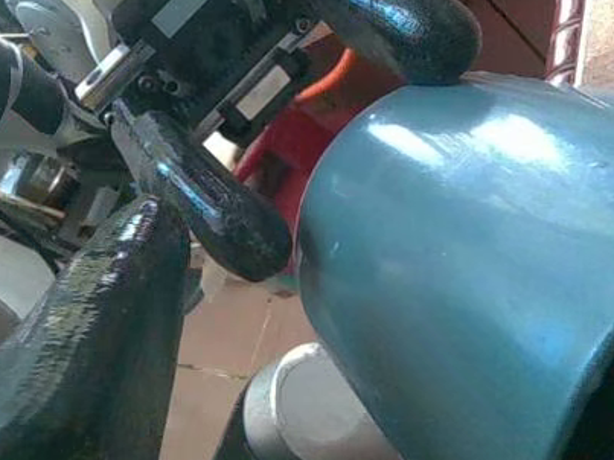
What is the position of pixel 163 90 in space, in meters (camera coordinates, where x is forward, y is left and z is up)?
(0.175, 0.042, 0.041)

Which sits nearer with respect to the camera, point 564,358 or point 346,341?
point 564,358

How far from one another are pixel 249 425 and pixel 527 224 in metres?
0.354

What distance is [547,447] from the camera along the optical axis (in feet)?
0.207

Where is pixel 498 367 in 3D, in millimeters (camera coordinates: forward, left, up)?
(69, -21, -15)

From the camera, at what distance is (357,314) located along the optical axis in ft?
0.316

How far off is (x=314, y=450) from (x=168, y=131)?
0.919 feet

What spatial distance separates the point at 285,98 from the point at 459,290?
0.127 m

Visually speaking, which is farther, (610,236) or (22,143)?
(22,143)

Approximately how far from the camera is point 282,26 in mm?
181

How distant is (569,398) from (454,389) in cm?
1.6

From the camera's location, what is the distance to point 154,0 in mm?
160

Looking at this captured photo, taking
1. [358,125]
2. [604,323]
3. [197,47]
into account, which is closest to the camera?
[604,323]

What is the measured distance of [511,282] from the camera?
0.071 meters

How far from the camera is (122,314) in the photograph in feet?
0.222

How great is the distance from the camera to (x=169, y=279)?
8.5 centimetres

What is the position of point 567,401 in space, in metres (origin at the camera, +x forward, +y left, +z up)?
(0.062, -0.026, -0.017)

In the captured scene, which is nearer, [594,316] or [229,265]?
[594,316]

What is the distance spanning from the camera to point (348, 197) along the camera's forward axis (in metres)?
0.105

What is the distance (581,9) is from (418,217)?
15.5 cm

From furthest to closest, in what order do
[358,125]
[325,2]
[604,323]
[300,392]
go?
[300,392] → [325,2] → [358,125] → [604,323]

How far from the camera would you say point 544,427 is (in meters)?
0.064

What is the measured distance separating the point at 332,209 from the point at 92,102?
9.2 centimetres
